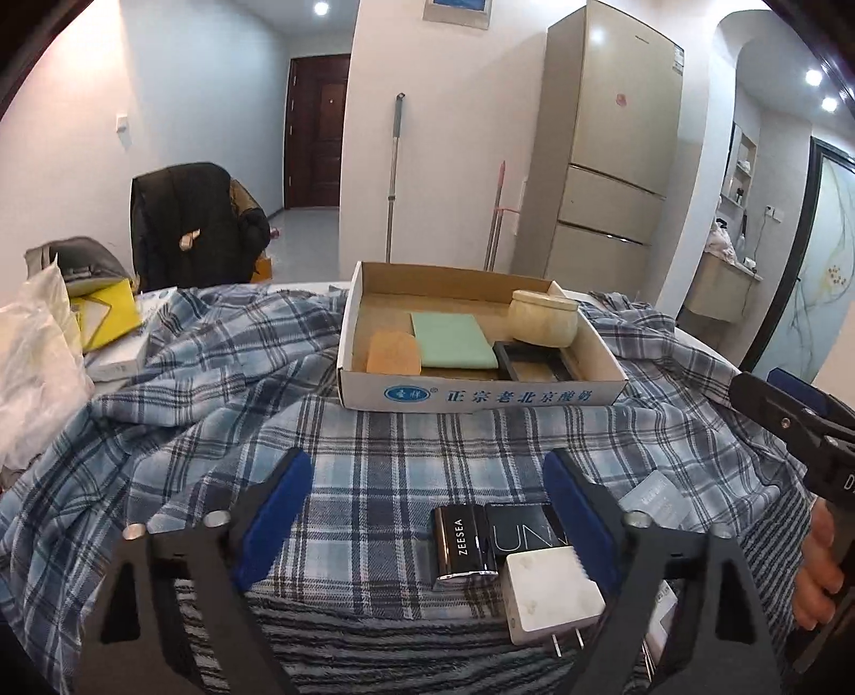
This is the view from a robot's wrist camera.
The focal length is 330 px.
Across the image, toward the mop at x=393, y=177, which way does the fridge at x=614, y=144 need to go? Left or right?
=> left
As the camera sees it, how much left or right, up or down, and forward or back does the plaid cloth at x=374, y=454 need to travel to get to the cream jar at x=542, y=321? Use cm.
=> right by 14.3 centimetres, up by 10.0 centimetres, forward by 7.6 centimetres
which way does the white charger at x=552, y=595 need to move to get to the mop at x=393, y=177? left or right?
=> left
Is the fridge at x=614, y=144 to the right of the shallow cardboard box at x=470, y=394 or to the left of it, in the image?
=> right
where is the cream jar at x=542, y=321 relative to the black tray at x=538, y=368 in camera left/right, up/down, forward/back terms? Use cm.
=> right by 0.1 centimetres, up by 4.4 centimetres, back by 0.9 centimetres
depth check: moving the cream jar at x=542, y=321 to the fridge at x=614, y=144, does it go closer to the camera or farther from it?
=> farther
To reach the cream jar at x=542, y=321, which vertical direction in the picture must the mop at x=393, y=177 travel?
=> down
